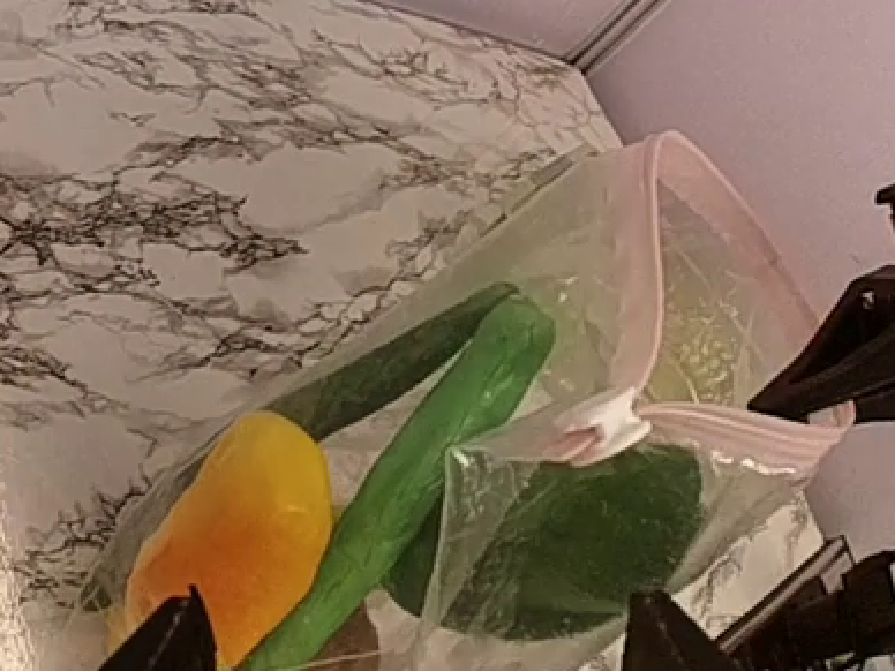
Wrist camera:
Gripper pointing at the green vegetable @ (360, 538) with under 4 centimetres of offset from its axis? (yes/no)
no
Gripper pointing at the yellow fruit with under 5 centimetres of offset from its axis? (yes/no)
no
Compute the distance along the gripper's forward axis from the finger tips to the yellow fruit. Give it in centimeters.
approx. 11.4 centimetres
From the tips of the fingers, how far forward along the approach axis is the green vegetable @ (360, 538) (centimeters)?
approx. 11.1 centimetres
